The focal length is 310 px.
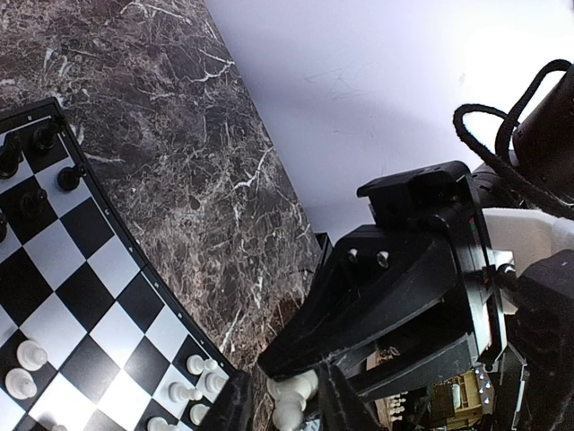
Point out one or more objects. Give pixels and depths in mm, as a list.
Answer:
- white chessman (291, 399): 93 mm

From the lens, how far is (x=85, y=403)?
0.13 m

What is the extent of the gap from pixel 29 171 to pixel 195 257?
0.572 feet

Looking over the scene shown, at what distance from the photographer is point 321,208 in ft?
2.25

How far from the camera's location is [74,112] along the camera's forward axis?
19.7 cm

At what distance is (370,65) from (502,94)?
0.28m

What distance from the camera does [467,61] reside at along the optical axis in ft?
1.53

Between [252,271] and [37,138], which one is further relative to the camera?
[252,271]

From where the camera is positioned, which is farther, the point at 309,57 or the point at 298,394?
the point at 309,57

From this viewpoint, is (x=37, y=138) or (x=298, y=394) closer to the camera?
(x=298, y=394)

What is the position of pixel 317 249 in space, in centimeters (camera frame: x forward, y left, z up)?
(61.8, -7.8, -6.6)

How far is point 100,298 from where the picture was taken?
16.7 cm

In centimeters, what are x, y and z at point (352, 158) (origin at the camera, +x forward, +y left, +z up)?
(61.7, -15.2, 12.0)

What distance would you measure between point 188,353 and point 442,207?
0.21 m

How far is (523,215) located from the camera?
90 mm

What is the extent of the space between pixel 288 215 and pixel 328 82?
10.82 inches

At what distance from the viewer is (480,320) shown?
4.07 inches

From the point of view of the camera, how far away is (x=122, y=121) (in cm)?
24.4
